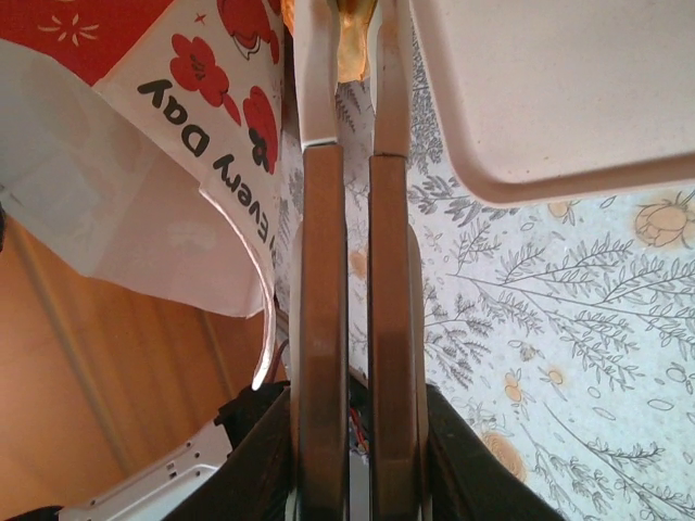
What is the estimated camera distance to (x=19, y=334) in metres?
0.623

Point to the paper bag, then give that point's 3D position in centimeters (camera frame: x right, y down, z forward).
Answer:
[131, 185], at (-15.5, -5.7, 29.9)

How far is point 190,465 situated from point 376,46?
1.576 feet

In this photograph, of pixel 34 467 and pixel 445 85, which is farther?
pixel 34 467

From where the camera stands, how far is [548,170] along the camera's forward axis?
192 mm

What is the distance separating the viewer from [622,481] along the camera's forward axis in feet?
0.706

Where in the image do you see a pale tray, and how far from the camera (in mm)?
(543, 98), 183 mm

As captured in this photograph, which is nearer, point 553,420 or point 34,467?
point 553,420

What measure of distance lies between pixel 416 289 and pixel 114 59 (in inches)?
7.55

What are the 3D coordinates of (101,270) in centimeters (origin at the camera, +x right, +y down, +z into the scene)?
(-17.1, 0.4, 29.0)

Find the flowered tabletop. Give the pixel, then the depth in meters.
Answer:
(543, 347), 0.234 meters

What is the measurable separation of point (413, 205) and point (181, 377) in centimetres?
63.0

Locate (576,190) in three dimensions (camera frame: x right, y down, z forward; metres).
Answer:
(0.098, -0.032, 0.182)

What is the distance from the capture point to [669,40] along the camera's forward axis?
5.43 inches

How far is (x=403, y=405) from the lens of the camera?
7.5cm

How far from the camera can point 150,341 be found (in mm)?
722

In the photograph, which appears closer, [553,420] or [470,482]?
[470,482]

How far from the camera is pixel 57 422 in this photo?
67.3 centimetres

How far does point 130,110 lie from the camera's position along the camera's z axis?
0.193m

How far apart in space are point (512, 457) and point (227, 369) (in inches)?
24.63
